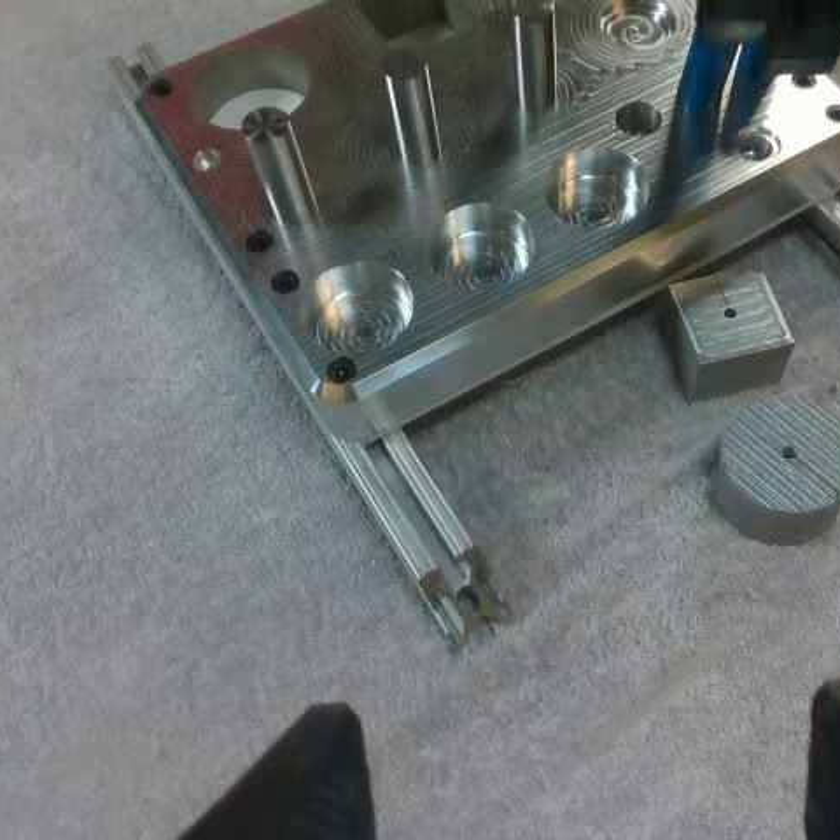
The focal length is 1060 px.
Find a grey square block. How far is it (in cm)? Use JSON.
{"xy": [728, 336], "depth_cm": 41.0}
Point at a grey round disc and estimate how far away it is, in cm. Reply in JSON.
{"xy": [786, 464], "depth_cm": 38.4}
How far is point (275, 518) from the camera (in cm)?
40.9
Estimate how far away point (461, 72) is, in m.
0.441
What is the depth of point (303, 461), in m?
0.420
